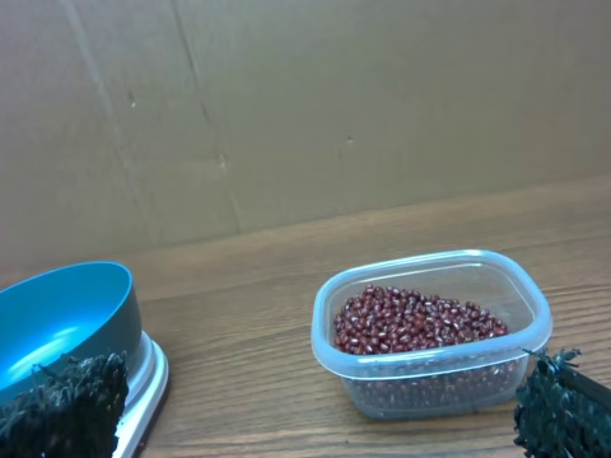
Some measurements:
[INFO] range to the point at (x=502, y=210) (millimetres): 542
[INFO] range to the point at (x=549, y=155) (millimetres): 580
[INFO] range to the point at (x=260, y=79) (millimetres): 567
[INFO] range to the point at (x=173, y=62) (millimetres): 566
[INFO] range to the point at (x=578, y=384) (millimetres): 76
[INFO] range to the point at (x=395, y=229) (millimetres): 560
[INFO] measured depth of the point at (x=222, y=167) (millimetres): 624
[INFO] Euclidean distance the point at (x=395, y=229) to the point at (x=222, y=167) (millimetres): 271
